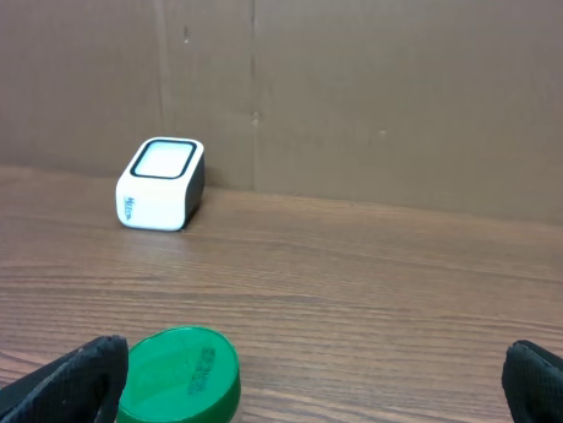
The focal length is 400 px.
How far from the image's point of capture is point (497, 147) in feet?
1.795

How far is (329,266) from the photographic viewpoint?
0.460 m

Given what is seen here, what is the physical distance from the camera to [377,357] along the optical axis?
335mm

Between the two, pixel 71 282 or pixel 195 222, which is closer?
pixel 71 282

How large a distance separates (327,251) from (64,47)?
0.508 m

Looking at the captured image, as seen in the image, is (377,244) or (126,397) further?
(377,244)

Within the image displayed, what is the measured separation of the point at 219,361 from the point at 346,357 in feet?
0.485

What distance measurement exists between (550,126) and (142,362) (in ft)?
1.886

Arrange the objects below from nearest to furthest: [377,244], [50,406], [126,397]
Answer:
1. [50,406]
2. [126,397]
3. [377,244]

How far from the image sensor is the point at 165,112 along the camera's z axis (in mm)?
637

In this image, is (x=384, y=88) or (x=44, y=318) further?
(x=384, y=88)

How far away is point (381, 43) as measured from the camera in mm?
527

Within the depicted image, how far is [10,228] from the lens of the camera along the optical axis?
526 millimetres

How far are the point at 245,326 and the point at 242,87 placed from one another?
367 millimetres

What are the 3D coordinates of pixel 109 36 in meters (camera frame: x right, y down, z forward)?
(-0.252, -0.258, 0.606)

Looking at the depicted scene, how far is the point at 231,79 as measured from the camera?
23.31 inches

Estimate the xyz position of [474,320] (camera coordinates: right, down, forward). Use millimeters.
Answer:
(190, 108, 375)

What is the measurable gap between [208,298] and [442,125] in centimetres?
39.7

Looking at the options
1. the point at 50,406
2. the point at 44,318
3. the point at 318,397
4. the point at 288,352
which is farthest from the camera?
the point at 44,318

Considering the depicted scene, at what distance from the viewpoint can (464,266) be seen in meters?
0.464

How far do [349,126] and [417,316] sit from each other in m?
0.307

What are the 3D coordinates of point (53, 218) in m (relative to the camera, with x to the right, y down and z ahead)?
(-0.302, 0.010, 0.553)

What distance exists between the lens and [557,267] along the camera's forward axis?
0.464m
